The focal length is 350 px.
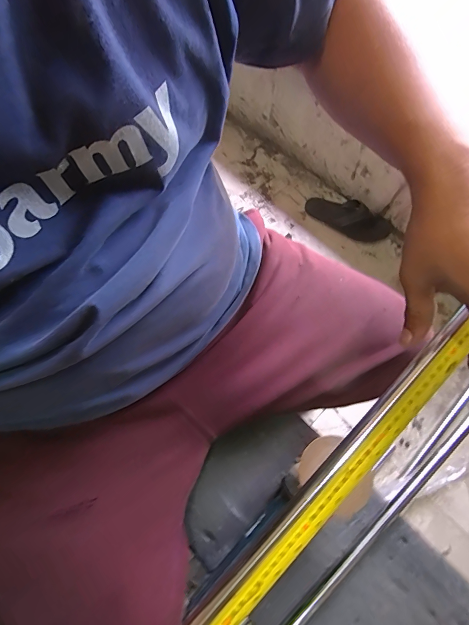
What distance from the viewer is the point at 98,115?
207 millimetres

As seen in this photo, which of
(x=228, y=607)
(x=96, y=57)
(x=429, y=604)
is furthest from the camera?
(x=429, y=604)

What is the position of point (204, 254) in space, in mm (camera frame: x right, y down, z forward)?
(-27, -54, 325)

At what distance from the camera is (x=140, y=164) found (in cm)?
24.8

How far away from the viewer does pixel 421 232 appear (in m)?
0.282

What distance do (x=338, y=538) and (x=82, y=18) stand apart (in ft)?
2.010

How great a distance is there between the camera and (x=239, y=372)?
45.5 cm

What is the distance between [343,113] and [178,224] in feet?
0.692

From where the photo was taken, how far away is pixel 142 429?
39.4 centimetres

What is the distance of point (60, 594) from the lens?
0.317 m

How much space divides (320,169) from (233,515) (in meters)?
1.135

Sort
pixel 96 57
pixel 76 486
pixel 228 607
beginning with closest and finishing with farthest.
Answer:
pixel 96 57 < pixel 228 607 < pixel 76 486

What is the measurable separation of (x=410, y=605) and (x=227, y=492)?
28.1 centimetres

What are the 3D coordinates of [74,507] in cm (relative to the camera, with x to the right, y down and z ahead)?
(-15.7, 19.1, 34.6)

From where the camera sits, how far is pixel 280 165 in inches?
51.70

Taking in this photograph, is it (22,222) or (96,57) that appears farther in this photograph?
(22,222)

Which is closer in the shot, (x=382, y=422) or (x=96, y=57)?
(x=96, y=57)

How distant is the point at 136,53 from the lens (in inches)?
8.20

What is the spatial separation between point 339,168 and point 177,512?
1.146 meters

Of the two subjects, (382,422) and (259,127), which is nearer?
(382,422)

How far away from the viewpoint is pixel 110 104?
0.678ft

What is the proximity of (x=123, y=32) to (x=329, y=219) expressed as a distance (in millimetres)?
1082

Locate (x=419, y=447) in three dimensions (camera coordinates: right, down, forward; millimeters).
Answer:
(475, 346, 905)
